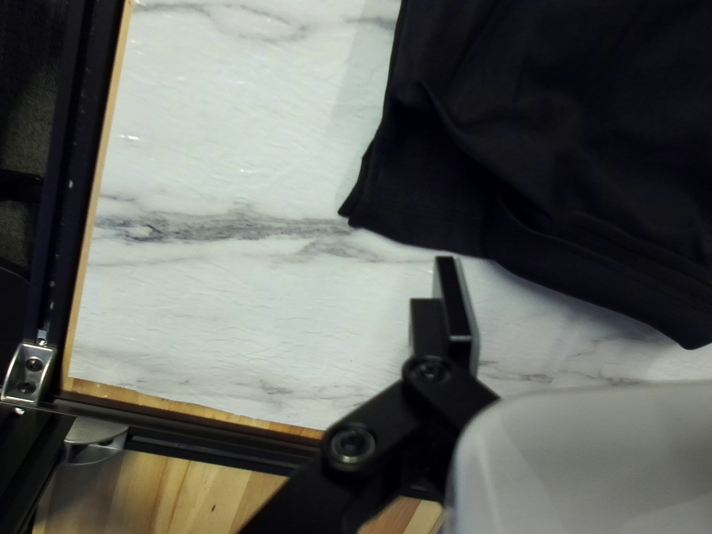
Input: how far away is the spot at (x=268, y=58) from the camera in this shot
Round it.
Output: Looks like 26 centimeters.
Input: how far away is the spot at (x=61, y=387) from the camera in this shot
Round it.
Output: Looks like 33 centimeters.
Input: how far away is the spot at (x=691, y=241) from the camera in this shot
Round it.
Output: Looks like 30 centimeters.
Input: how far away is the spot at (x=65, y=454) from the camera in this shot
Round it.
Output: Looks like 31 centimeters.
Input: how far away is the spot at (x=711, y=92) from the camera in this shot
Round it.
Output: Looks like 26 centimeters.
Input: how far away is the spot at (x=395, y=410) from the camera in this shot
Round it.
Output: Looks like 10 centimeters.
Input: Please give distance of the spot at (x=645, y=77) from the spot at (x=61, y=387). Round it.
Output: Roughly 38 centimeters in a straight line.
